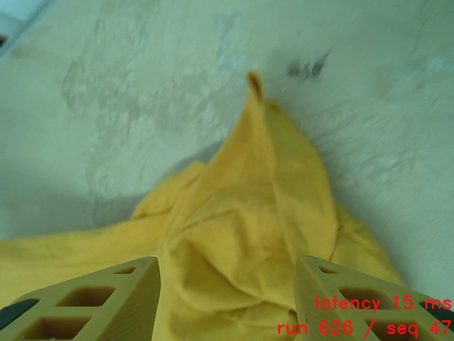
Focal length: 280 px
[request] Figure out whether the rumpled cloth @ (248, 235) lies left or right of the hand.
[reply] Should be right.
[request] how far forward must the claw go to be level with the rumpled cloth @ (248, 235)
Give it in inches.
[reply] 3.4 inches from the fingertips.
